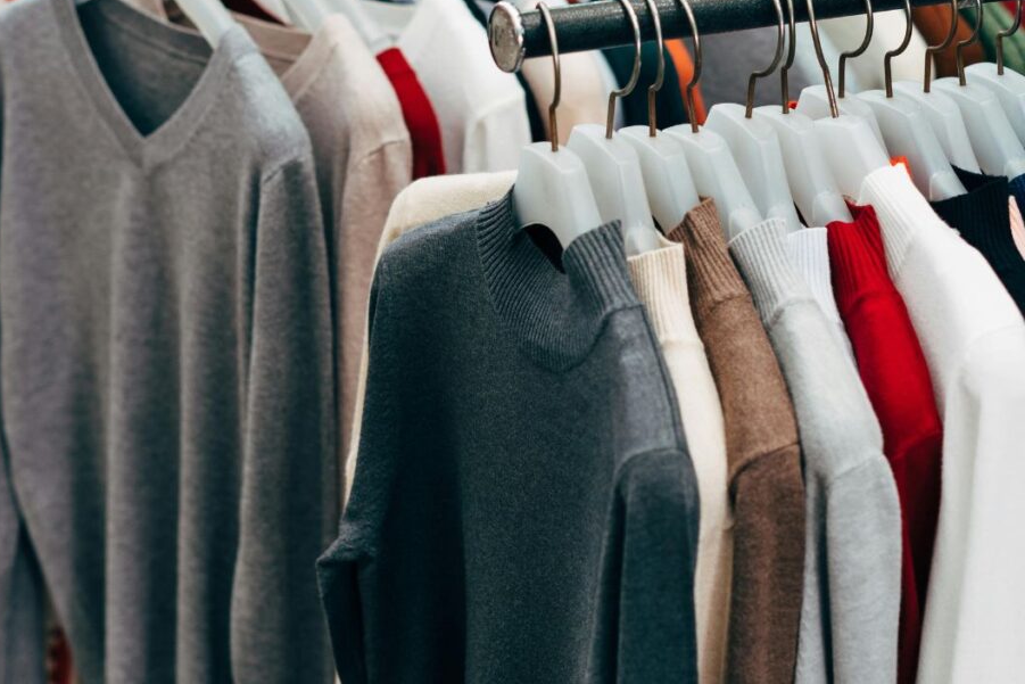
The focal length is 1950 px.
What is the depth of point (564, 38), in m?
1.368
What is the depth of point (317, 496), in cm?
176.2
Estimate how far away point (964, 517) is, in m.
1.313
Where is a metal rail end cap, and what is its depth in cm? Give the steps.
Pixel: (505, 36)
Endpoints: (502, 1), (511, 73)
Size in pixels = √((511 − 502)² + (73 − 1)²) = 73 px
Actual size ≈ 5.1 cm
Distance = focal length × actual size / size in pixels = 1950 × 5.1 / 73 = 136.2 cm
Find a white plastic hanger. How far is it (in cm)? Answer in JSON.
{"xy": [619, 162], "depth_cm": 140.0}
